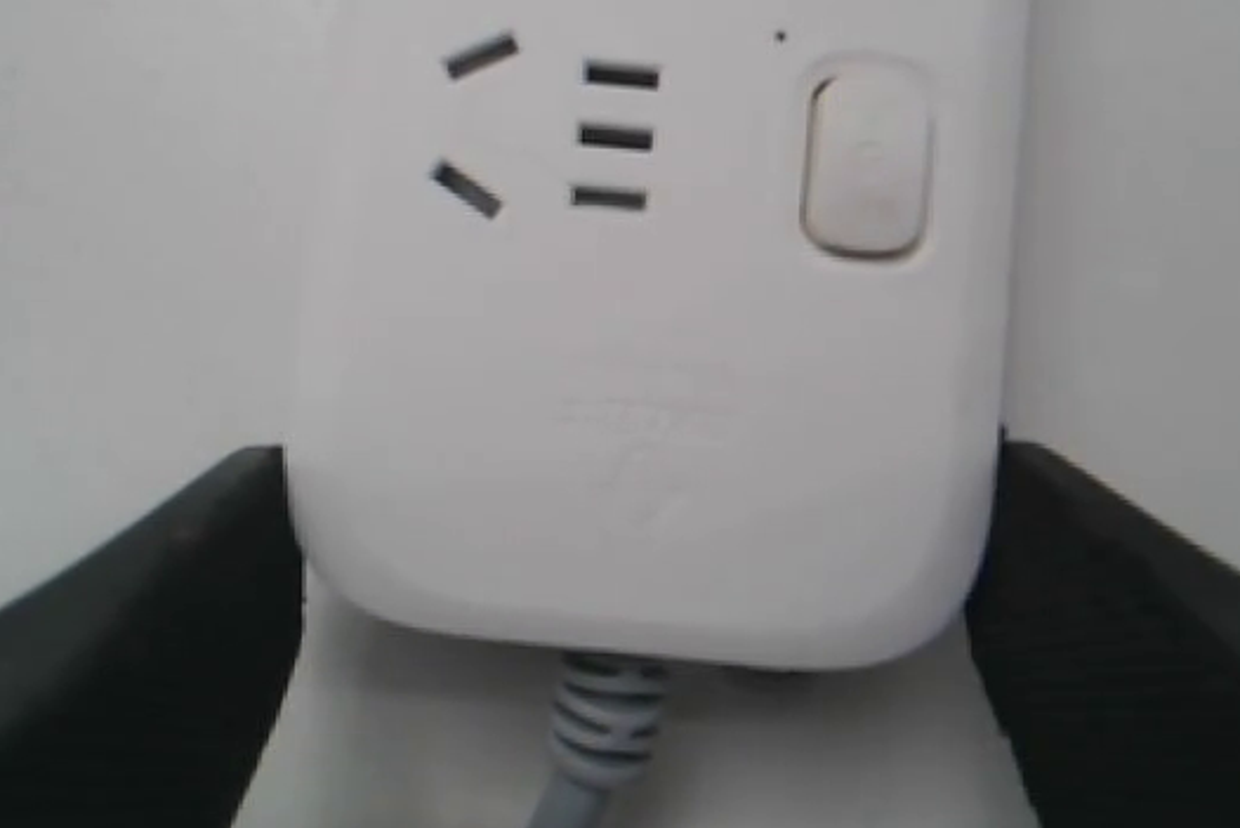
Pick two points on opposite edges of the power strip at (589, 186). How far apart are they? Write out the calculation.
True span ≈ 6.7 cm
Edge pixels: (330, 167), (1010, 217)
Span in the image = √((1010 − 330)² + (217 − 167)²) = 682 px
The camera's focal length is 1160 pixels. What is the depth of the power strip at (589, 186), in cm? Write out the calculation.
Distance from the camera = focal length × true span / span in the image = 1160 × 6.7 / 682 = 11.4 cm
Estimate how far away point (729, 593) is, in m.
0.107
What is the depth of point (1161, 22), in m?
0.149
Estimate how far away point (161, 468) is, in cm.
13.9
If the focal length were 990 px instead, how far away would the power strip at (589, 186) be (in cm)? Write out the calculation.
Distance from the camera = focal length × true span / span in the image = 990 × 6.7 / 682 = 9.7 cm
